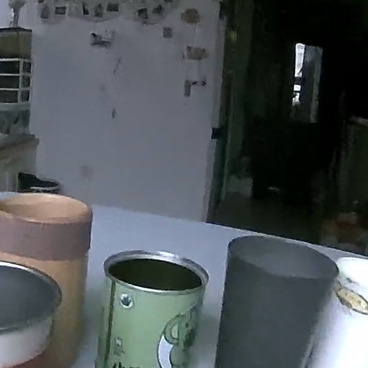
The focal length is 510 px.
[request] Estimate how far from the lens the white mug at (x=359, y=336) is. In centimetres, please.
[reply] about 34.1 cm
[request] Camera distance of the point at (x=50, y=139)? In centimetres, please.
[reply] about 314.3 cm
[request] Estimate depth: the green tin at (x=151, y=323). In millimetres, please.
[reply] about 325 mm
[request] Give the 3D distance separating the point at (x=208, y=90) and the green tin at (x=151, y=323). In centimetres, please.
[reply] about 272.0 cm
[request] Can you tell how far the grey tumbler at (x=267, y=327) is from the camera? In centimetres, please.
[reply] about 30.7 cm
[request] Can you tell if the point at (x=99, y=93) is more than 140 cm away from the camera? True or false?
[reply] true
